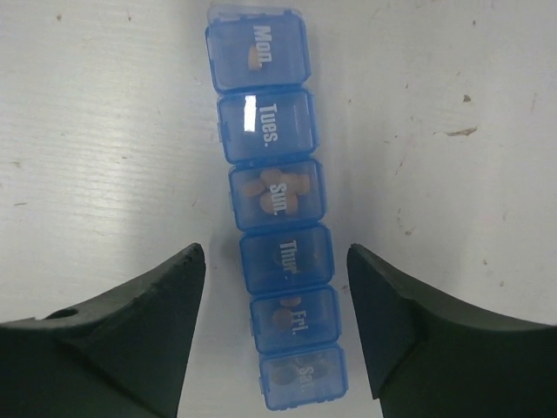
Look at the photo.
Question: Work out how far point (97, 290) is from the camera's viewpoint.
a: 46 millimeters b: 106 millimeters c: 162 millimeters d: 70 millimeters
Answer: c

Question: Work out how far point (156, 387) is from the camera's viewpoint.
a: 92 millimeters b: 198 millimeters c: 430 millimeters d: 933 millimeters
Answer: a

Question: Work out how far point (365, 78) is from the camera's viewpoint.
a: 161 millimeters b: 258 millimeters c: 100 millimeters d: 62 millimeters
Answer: a

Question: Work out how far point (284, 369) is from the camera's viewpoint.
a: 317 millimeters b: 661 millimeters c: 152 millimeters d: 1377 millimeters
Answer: c

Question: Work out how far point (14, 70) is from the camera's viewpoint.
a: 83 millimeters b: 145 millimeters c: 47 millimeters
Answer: b

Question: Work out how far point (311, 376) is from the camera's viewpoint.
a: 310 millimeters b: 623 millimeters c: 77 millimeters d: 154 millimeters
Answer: d

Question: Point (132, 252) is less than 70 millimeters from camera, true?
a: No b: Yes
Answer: a

